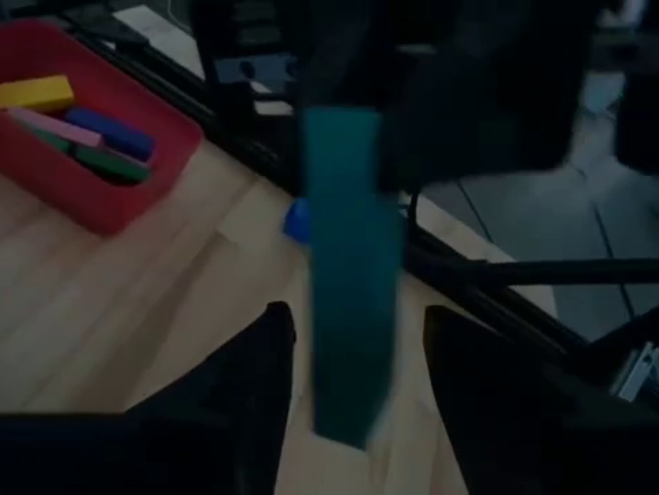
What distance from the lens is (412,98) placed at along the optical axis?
84 millimetres

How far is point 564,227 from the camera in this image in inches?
129.26

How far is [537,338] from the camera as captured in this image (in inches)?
22.77

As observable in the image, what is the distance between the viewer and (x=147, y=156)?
16.29 inches

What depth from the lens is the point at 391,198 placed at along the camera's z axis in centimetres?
8.6

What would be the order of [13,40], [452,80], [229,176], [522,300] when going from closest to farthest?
[452,80]
[13,40]
[229,176]
[522,300]

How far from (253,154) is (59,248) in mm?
239

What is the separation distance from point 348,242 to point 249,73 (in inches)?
4.32

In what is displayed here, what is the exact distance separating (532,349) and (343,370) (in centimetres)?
56.1

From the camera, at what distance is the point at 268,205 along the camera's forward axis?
1.628 ft

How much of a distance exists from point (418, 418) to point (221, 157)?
1.139 feet

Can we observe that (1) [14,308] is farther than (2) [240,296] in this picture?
No

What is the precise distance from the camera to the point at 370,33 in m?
0.118

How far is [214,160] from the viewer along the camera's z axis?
501 mm

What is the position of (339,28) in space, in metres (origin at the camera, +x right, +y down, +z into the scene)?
(0.003, -0.059, 0.119)

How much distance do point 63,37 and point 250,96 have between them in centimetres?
33.1

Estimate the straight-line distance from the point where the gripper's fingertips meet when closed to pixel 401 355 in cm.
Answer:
36.3

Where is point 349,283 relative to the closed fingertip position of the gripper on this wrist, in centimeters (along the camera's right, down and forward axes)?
(-0.5, -1.3, -2.1)

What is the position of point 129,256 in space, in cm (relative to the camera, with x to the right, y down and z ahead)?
(-16.7, 0.7, 36.8)

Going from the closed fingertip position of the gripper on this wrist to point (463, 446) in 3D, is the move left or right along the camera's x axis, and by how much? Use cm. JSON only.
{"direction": "right", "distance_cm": 1.7}

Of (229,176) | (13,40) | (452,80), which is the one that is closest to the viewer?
(452,80)

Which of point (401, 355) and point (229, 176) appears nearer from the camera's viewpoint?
point (401, 355)

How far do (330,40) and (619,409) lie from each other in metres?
0.101

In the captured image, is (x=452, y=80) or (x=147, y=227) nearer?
(x=452, y=80)

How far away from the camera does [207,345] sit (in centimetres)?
35.2

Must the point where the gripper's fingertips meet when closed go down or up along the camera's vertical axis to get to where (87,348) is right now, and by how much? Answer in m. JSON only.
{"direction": "down", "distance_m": 0.050}

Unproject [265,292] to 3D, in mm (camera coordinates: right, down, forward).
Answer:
(-60, 42, 417)
